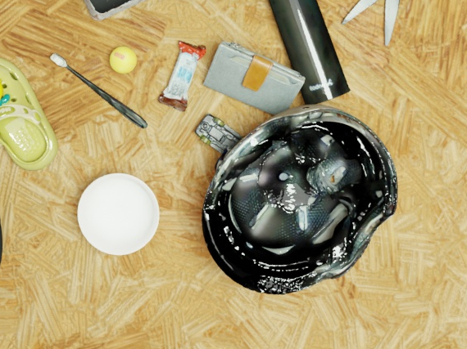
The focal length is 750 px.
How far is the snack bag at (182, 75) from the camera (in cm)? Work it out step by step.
Opposite edges: (192, 44), (171, 106)
Actual span ≈ 9.7 cm
Apparent span = sqrt((192 - 171)^2 + (106 - 44)^2) = 65 px
Distance from the camera = focal length * actual span / apparent span = 750 * 9.7 / 65 = 111.9 cm
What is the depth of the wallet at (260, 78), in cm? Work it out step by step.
Opposite edges: (211, 60), (296, 97)
Actual span ≈ 13.2 cm
Apparent span = sqrt((296 - 211)^2 + (97 - 60)^2) = 93 px
Distance from the camera = focal length * actual span / apparent span = 750 * 13.2 / 93 = 106.5 cm
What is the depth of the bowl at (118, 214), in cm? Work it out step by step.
Opposite edges: (76, 214), (159, 214)
Actual span ≈ 12.2 cm
Apparent span = 159 - 76 = 83 px
Distance from the camera = focal length * actual span / apparent span = 750 * 12.2 / 83 = 110.2 cm
